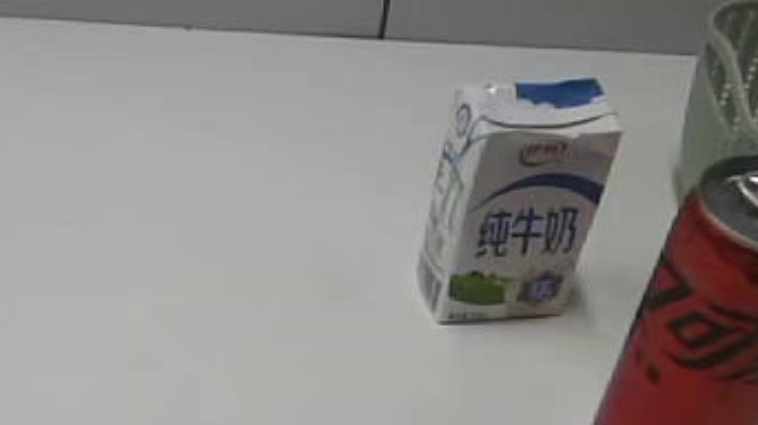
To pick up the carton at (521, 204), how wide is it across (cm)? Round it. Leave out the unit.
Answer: 7
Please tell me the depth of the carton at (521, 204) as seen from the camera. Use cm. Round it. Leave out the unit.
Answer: 46
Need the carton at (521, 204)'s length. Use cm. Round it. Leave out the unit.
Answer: 11
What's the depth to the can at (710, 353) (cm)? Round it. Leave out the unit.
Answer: 36
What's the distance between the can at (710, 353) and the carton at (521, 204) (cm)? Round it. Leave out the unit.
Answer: 12
